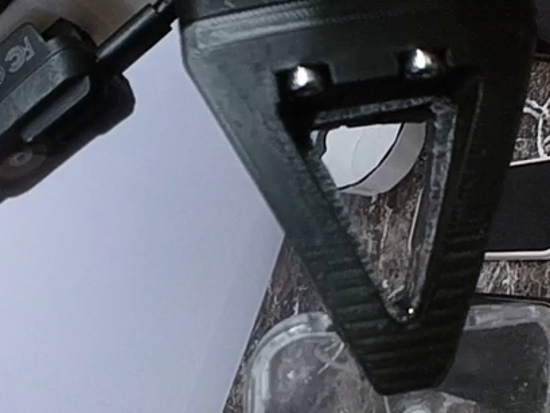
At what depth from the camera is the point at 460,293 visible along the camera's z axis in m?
0.078

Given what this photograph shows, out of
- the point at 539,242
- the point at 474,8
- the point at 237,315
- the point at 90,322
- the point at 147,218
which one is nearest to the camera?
the point at 474,8

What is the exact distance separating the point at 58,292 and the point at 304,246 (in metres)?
0.531

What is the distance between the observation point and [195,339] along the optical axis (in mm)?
593

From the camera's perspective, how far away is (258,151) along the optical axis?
0.071 m

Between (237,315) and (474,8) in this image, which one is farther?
(237,315)

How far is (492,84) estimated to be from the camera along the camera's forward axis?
67mm

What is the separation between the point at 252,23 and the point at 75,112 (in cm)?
4.2

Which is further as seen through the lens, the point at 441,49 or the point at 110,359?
the point at 110,359

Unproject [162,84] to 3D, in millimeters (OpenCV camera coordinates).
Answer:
(-154, -168, 606)

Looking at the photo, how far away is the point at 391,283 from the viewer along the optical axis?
1.358 feet

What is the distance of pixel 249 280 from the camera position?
63.5cm

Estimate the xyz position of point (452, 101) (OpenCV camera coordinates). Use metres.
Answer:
(0.030, -0.017, 0.073)

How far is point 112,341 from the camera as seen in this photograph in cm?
54.5

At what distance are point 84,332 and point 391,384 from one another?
1.745 feet

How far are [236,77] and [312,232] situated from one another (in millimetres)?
28

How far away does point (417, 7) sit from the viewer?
64 millimetres

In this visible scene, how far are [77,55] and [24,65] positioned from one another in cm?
1.1

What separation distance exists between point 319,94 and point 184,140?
561 mm

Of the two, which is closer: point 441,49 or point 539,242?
point 441,49

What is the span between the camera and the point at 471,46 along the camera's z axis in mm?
65

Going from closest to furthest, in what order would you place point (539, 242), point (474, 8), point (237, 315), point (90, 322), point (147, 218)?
point (474, 8), point (539, 242), point (90, 322), point (147, 218), point (237, 315)

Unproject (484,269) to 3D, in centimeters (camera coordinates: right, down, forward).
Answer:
(16.1, 4.8, 32.8)
